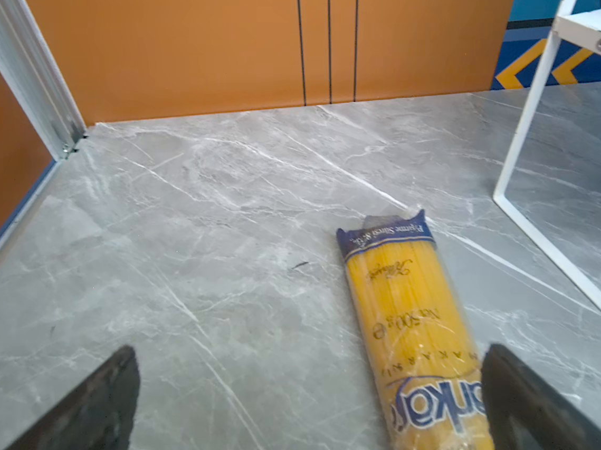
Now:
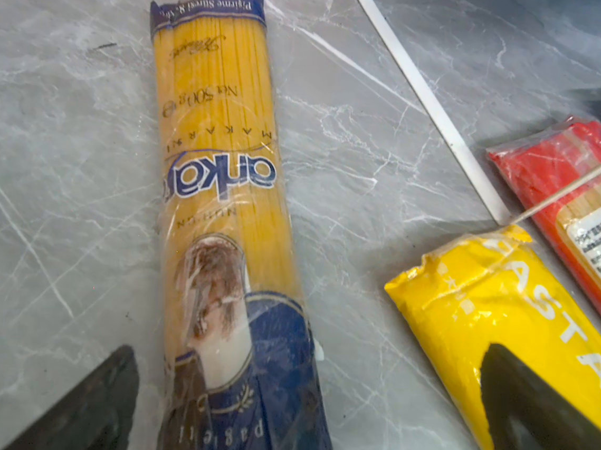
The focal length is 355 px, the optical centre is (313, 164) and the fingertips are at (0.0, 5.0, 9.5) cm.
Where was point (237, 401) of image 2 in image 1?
out of view
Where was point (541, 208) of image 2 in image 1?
out of view
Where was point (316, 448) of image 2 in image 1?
out of view
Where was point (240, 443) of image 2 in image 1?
out of view
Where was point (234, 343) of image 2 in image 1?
out of view
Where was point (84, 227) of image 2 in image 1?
out of view
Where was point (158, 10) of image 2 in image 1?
[346, 236]
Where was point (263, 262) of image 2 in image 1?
out of view
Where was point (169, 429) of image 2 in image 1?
out of view
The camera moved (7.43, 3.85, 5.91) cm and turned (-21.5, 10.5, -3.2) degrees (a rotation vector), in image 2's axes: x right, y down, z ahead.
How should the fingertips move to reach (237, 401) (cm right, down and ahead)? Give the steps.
Same point in image 1: out of view, so can't triangulate
Depth by eye ~ 12.9 cm
Right of the camera ~ -2.8 cm
Down from the camera ~ 8.1 cm
From the fingertips = (right, down, depth) - fingertips = (-2.8, 8.1, 12.9) - (0.0, 5.0, 9.5) = (-2.8, 3.1, 3.4) cm
Between the fingers? no
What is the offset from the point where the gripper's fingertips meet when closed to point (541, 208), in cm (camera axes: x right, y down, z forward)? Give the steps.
Same point in image 1: out of view, so can't triangulate
Depth by eye ~ 20.4 cm
Right of the camera = (x - centre x) * depth / focal length = (541 - 313) * 20.4 / 355 = 13.1 cm
Down from the camera = (y - centre y) * depth / focal length = (208 - 164) * 20.4 / 355 = 2.5 cm
From the fingertips = (right, down, depth) - fingertips = (13.1, 2.5, 20.4) - (0.0, 5.0, 9.5) = (13.1, -2.5, 10.9) cm
Between the fingers? no
